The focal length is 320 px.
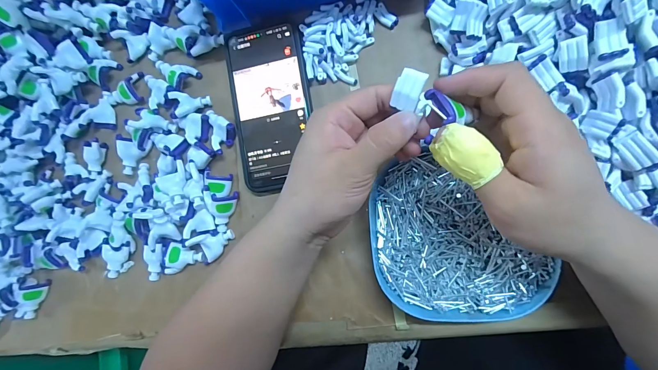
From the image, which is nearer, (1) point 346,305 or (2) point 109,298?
(1) point 346,305

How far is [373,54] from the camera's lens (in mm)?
303

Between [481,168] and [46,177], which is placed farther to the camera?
[46,177]

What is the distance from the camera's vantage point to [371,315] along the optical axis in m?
0.298

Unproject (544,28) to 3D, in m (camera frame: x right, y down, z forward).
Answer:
(0.169, -0.123, 0.248)

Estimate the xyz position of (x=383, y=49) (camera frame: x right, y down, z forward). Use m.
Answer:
(0.052, -0.129, 0.301)

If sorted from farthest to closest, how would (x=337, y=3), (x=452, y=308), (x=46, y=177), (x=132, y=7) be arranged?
(x=46, y=177)
(x=132, y=7)
(x=337, y=3)
(x=452, y=308)

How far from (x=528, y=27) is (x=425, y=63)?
0.082 m

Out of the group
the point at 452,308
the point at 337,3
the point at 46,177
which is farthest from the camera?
the point at 46,177

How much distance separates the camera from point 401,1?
0.302 meters

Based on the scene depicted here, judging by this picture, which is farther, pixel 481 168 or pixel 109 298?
pixel 109 298

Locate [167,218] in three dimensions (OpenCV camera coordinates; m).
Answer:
(-0.164, 0.034, 0.321)

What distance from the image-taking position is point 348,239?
0.301m

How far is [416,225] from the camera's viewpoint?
0.277 metres

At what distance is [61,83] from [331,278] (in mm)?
361

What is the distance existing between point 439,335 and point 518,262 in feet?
0.317

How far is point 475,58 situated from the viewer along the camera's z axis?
0.869ft

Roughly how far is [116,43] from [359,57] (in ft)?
0.923

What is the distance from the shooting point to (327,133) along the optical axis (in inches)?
8.03

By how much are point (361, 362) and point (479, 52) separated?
315 millimetres

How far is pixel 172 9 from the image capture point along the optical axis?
347mm

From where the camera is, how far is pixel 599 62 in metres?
0.228

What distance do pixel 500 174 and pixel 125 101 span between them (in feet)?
1.227
